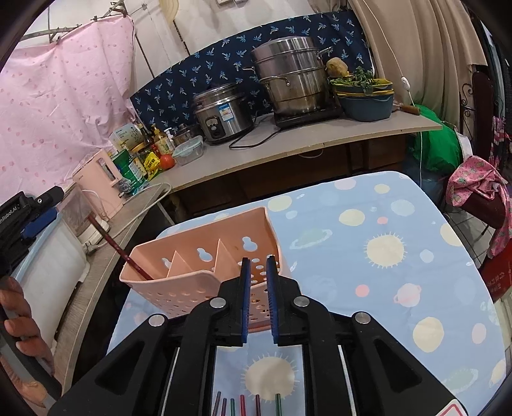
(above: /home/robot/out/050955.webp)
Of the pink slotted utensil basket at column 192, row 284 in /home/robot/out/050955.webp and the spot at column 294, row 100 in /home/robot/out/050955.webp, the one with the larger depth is the spot at column 294, row 100 in /home/robot/out/050955.webp.
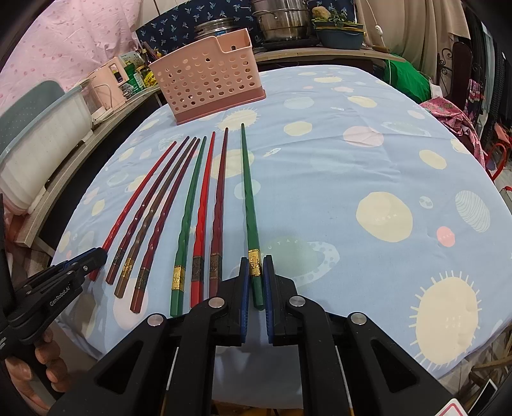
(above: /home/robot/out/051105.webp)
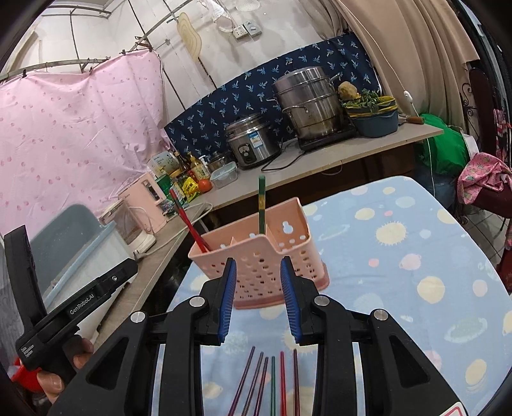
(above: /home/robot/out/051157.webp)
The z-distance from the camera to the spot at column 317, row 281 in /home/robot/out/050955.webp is twenty-six centimetres.
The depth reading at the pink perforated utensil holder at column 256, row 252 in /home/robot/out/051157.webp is twenty-seven centimetres.
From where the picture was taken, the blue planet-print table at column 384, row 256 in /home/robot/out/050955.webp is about twenty-four centimetres away.
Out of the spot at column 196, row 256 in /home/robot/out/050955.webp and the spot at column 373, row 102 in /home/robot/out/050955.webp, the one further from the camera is the spot at column 373, row 102 in /home/robot/out/050955.webp.
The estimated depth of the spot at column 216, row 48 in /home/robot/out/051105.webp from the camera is twenty-three centimetres.
